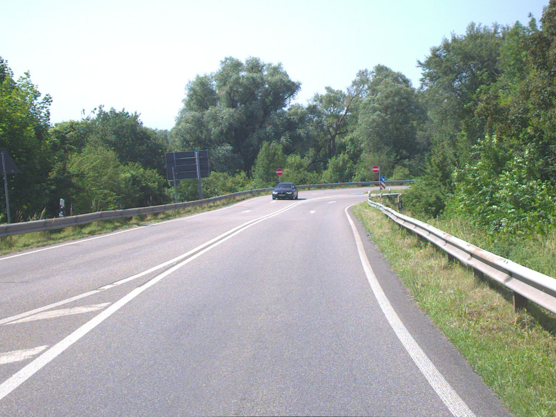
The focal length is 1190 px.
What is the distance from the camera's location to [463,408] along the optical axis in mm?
8386

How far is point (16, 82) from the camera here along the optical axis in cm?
5356

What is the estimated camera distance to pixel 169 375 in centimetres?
982

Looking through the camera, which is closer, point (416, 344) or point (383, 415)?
point (383, 415)

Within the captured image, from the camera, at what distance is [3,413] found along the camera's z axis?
819 cm

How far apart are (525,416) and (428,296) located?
7395mm

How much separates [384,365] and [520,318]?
3.52 meters

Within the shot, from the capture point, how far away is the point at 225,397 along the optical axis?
28.8 feet

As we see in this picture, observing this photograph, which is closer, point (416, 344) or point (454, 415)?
point (454, 415)

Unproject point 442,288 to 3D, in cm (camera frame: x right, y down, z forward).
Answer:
(235, 114, 1706)

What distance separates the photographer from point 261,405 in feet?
27.8

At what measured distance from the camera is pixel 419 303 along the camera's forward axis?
16.0m

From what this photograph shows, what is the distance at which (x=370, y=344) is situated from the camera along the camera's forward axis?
38.8 feet

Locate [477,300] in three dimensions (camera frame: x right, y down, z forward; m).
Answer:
(2.59, 1.19, 15.49)

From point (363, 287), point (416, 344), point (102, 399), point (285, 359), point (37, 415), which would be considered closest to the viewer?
point (37, 415)

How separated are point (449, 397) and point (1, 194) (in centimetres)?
3965

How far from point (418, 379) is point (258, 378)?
4.31ft

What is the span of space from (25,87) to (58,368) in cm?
4536

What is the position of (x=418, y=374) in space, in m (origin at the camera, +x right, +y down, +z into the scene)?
(1.18, 1.39, 9.99)

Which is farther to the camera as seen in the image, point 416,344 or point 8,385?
point 416,344

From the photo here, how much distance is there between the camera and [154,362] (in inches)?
416

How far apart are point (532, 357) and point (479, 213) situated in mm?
31072

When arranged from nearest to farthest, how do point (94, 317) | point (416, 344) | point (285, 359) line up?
point (285, 359) → point (416, 344) → point (94, 317)
